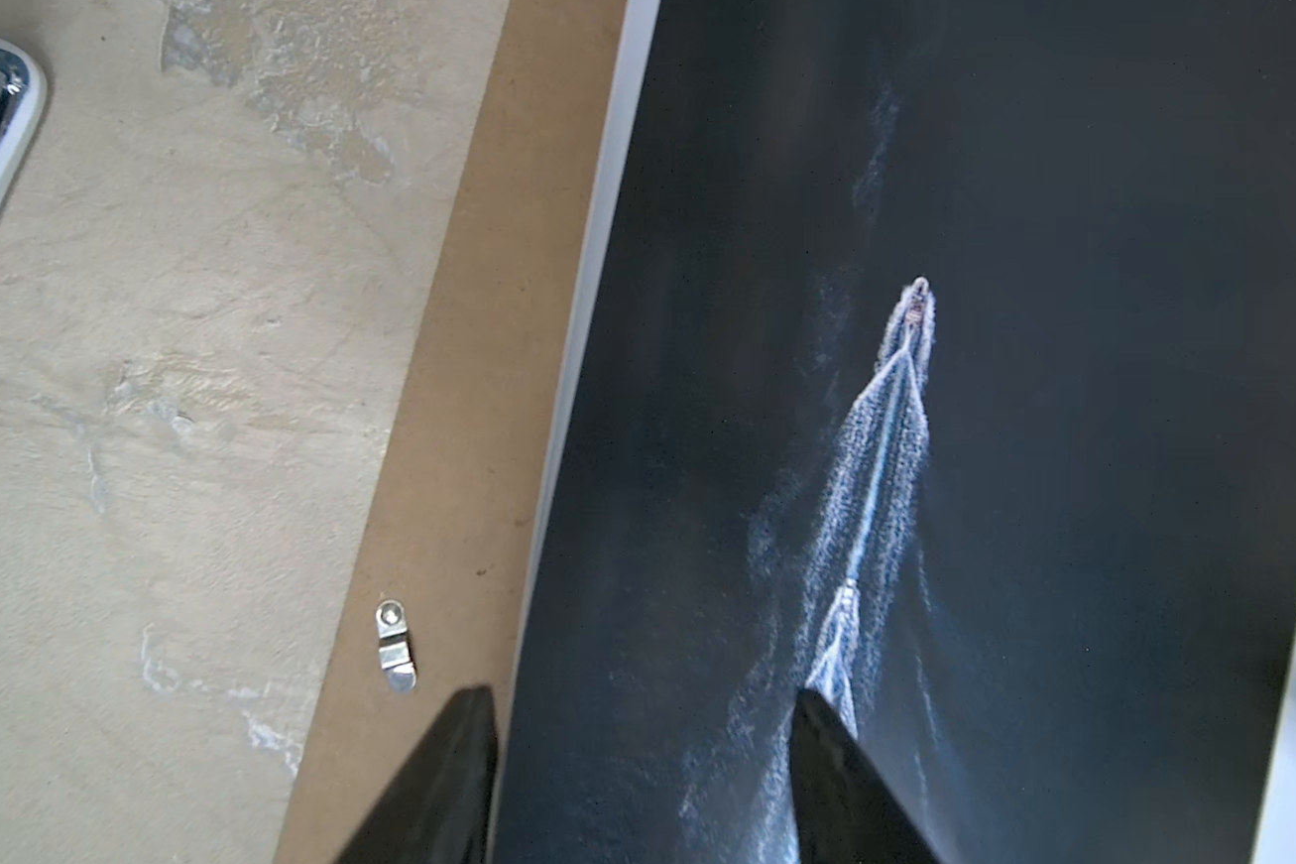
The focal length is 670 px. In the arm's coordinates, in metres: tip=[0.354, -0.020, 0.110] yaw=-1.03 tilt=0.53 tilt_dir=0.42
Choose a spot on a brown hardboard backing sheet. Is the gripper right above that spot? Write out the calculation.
Brown hardboard backing sheet: at (465, 389)
Going straight down, the gripper lands at: (609, 560)
Offset right in the picture ~ -0.040 m
Offset up in the picture ~ 0.045 m
Picture right, in the arm's axes = (cos(yaw), sin(yaw)) = (cos(-1.03), sin(-1.03)) = (0.515, -0.857)
Picture up, in the arm's axes = (-sin(yaw), cos(yaw)) = (0.857, 0.515)
Move = offset right * picture right + offset up * picture up = -0.040 * (0.515, -0.857) + 0.045 * (0.857, 0.515) = (0.018, 0.057) m
New position = tip + move = (0.354, -0.020) + (0.018, 0.057) = (0.372, 0.037) m
Length of the move = sqrt(0.018**2 + 0.057**2) = 0.060 m
Lined up (within 0.02 m)? 0.060 >= 0.02, so no
